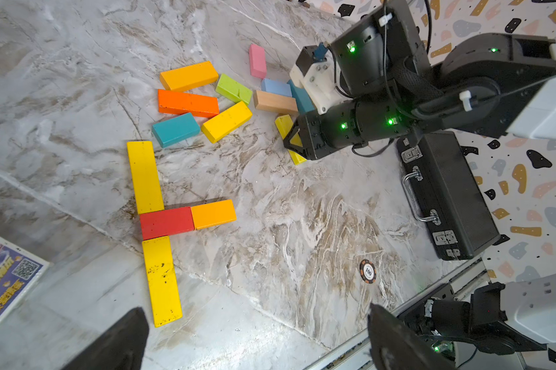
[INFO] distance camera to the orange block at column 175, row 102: 32.7 cm
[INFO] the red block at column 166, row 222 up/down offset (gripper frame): Down by 6.9 cm
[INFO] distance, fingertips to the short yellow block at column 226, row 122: 30.5 cm
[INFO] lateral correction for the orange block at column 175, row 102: Left
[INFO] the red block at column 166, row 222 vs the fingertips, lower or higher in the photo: Higher
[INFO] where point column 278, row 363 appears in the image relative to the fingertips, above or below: Below
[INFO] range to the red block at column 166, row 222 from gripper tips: 21.3 cm
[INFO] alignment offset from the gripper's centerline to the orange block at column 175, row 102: Left by 11.9 cm / up by 4.9 cm
